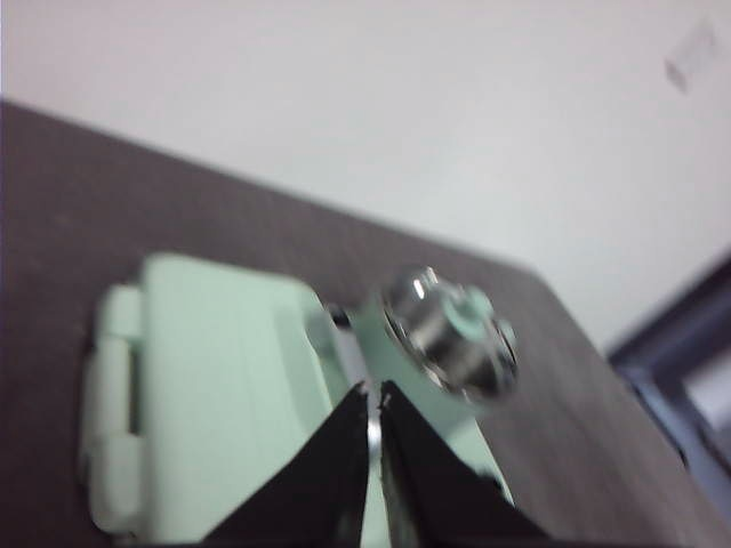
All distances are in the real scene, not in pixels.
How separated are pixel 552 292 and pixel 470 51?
1.983ft

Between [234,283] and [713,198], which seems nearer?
[234,283]

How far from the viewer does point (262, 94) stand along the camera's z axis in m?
0.695

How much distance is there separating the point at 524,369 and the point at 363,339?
0.456m

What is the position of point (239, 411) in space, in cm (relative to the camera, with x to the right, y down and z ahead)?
(-9.4, 9.5, 36.1)

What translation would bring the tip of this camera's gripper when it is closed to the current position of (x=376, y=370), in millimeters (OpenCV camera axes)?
(1, 54, 325)

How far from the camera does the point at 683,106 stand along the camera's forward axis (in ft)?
3.181

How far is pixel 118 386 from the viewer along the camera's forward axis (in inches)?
13.52

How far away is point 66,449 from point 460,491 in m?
0.383

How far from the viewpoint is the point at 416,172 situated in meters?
0.884

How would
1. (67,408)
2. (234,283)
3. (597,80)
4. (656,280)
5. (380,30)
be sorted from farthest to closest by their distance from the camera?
(656,280)
(597,80)
(380,30)
(234,283)
(67,408)

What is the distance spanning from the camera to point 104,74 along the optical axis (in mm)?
619

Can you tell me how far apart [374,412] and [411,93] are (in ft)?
1.678

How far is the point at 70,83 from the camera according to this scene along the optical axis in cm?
61.3

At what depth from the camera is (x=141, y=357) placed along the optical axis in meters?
0.364

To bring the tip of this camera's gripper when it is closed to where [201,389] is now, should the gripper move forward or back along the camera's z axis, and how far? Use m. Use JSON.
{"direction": "forward", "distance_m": 0.234}

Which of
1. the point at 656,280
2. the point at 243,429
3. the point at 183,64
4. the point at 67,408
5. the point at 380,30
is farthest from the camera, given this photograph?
the point at 656,280

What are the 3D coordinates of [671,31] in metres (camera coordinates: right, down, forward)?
(0.479, -0.393, 0.839)

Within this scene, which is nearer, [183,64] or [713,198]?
[183,64]

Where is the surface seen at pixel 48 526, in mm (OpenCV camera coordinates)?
(-207, 161, 330)

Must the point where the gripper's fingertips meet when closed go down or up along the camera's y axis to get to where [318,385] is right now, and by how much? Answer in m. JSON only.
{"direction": "down", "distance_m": 0.060}

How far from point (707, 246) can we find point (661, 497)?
32.87 inches

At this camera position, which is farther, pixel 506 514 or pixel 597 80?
pixel 597 80

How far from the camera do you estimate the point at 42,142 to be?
1.907 feet

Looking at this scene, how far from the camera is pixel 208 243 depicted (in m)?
0.616

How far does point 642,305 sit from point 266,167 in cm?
118.6

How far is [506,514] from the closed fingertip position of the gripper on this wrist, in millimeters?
54
